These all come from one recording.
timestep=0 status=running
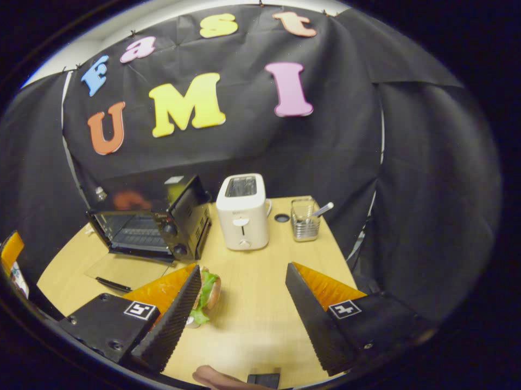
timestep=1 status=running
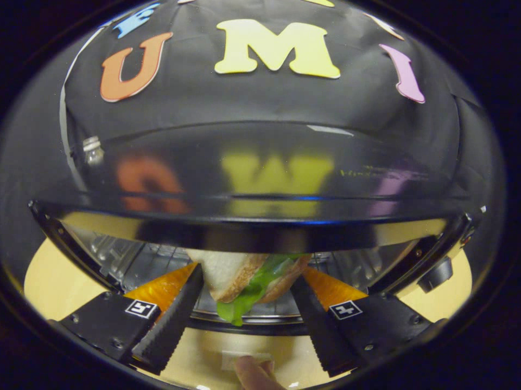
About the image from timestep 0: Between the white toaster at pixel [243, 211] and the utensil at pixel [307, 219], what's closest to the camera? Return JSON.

{"value": "white toaster"}

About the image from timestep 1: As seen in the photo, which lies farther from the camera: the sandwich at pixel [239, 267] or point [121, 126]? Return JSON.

{"value": "point [121, 126]"}

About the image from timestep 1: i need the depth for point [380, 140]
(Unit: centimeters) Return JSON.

{"value_cm": 47}

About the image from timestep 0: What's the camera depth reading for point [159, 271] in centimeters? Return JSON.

{"value_cm": 38}

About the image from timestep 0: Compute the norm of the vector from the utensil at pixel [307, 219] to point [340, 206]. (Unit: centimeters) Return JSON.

{"value_cm": 48}

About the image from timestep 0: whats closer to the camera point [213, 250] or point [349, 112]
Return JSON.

{"value": "point [213, 250]"}

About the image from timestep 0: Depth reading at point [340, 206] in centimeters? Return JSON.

{"value_cm": 88}

